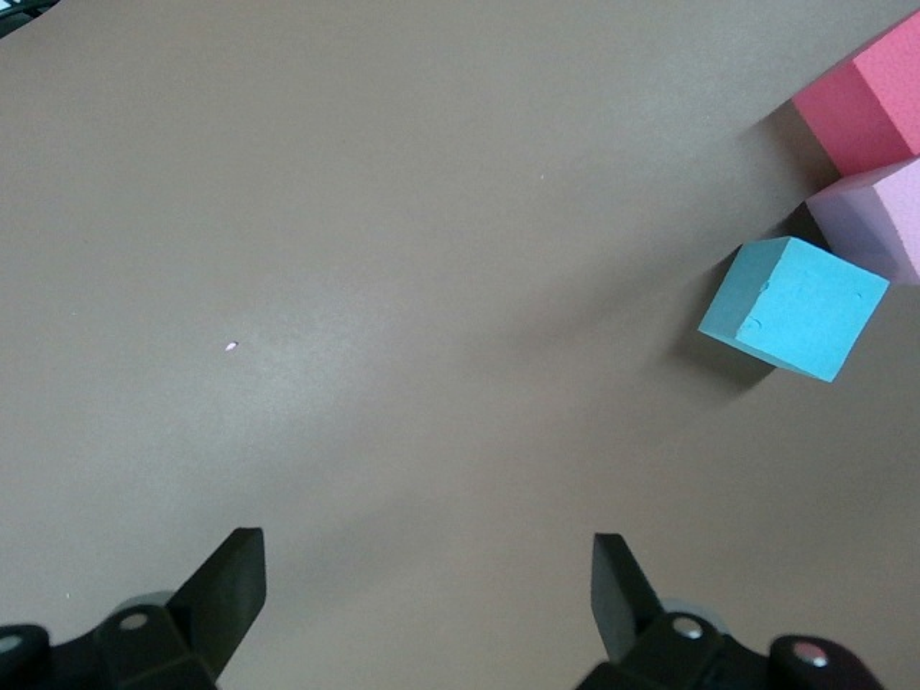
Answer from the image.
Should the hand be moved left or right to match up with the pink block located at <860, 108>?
Should be right.
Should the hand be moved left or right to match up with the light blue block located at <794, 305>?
Should be right.
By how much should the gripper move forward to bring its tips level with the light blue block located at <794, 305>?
Something like 14.1 centimetres.
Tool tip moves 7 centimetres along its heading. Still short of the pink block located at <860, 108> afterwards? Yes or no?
Yes
